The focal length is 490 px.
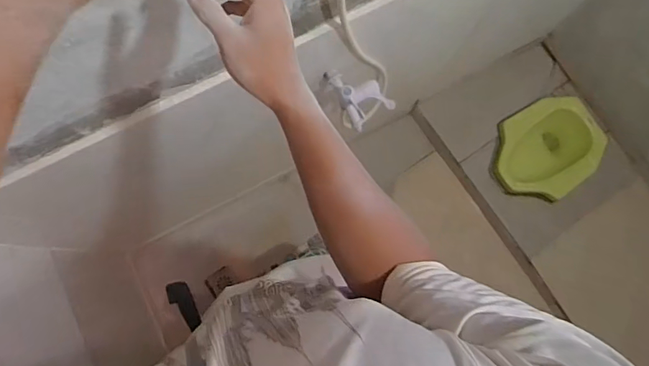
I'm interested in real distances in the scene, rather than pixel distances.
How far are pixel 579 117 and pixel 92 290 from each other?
6.179ft

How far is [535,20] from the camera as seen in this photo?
1790mm

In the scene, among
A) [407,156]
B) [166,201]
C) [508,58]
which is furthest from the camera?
[407,156]

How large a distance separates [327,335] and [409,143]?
5.654ft

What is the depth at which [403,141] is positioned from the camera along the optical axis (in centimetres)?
203.0

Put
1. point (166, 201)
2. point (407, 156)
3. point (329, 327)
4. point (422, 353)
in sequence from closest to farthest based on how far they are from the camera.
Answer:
point (422, 353), point (329, 327), point (166, 201), point (407, 156)

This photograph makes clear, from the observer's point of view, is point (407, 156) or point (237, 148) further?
point (407, 156)

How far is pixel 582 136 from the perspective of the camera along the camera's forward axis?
6.506 ft

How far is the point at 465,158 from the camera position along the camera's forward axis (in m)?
1.93

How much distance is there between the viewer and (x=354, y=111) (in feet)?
3.62

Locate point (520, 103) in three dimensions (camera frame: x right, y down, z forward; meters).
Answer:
(0.752, -0.306, 1.883)

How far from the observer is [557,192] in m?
2.16

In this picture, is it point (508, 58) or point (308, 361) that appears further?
point (508, 58)

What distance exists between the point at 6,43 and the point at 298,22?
0.56 metres

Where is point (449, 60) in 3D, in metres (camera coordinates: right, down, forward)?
(0.466, -0.454, 1.826)

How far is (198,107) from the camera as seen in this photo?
5.082ft

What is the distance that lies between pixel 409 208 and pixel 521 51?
775 mm

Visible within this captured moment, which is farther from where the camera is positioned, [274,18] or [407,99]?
[407,99]

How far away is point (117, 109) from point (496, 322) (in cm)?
68.3

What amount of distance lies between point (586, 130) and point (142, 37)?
1839 millimetres

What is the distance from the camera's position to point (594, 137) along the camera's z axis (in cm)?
195.5

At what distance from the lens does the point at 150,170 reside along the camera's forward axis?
1578 mm

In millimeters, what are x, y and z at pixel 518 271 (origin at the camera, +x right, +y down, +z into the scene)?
(764, 346, 1931)
